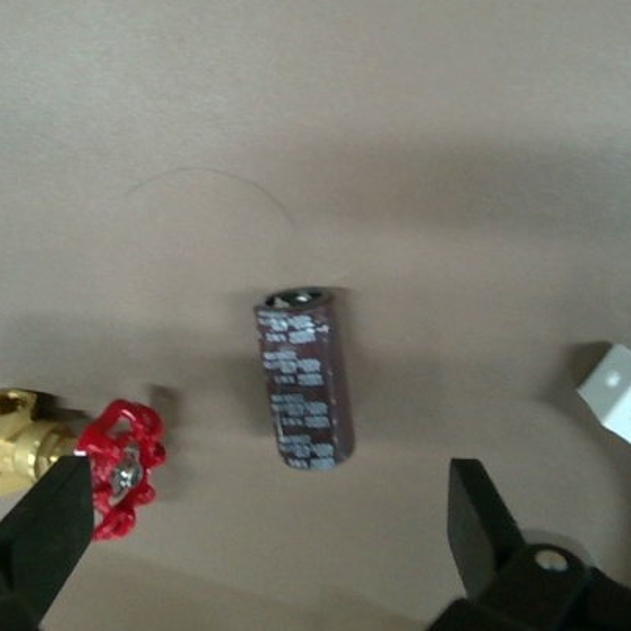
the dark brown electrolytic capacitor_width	2.8 cm
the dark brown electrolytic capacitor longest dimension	6.6 cm
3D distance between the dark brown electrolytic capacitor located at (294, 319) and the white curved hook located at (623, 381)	12.0 cm
